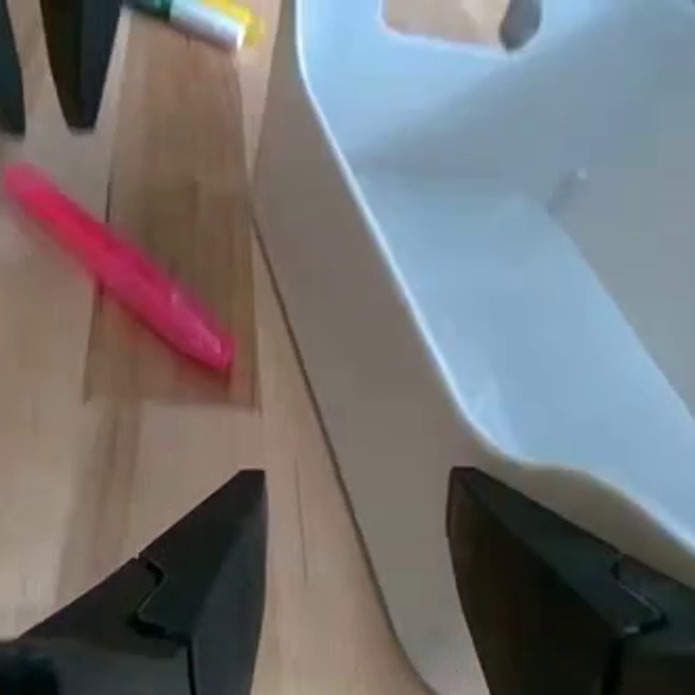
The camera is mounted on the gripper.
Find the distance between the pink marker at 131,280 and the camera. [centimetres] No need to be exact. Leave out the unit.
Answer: 18
